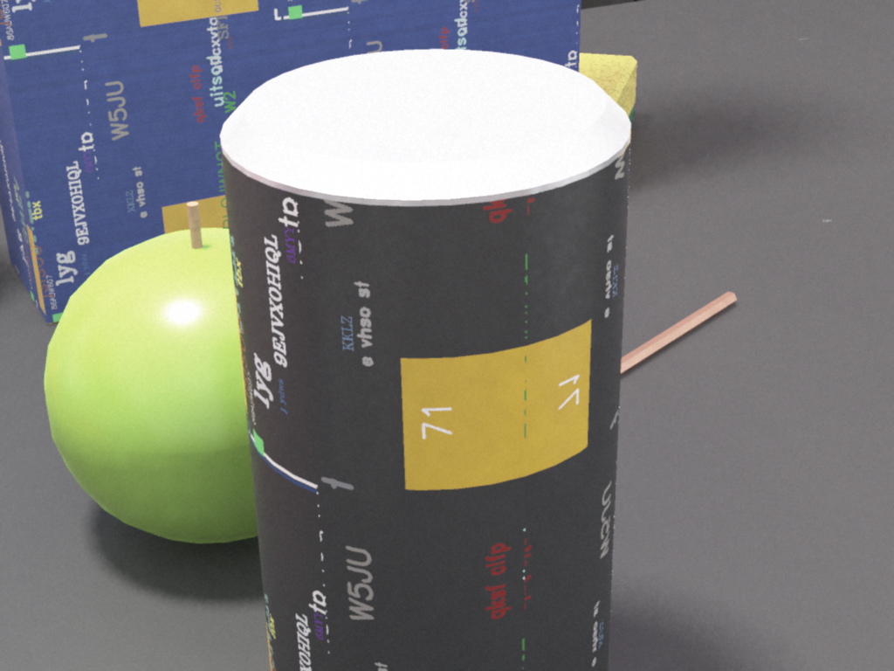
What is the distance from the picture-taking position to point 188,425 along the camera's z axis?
290 millimetres

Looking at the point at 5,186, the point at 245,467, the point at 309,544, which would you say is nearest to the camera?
the point at 309,544

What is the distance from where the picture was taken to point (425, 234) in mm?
202

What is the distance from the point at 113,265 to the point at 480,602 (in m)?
0.13

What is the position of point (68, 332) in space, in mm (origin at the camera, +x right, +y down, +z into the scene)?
(-81, -1, 304)

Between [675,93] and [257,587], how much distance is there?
37.8 centimetres

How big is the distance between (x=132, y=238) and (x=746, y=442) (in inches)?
7.65

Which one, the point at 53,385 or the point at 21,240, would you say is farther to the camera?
the point at 21,240

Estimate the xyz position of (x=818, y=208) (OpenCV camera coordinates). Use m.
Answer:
(0.132, -0.045, 0.503)

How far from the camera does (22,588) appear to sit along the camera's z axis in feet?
1.03

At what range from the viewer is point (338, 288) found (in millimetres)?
209

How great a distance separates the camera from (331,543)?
23.2 cm

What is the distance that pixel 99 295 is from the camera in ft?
0.99

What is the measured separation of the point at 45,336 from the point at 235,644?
0.531ft

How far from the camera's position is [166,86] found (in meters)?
0.42

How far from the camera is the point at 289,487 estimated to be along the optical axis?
234mm

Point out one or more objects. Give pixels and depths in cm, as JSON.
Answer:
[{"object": "can", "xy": [431, 357], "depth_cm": 21.1}]

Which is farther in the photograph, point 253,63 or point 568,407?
point 253,63
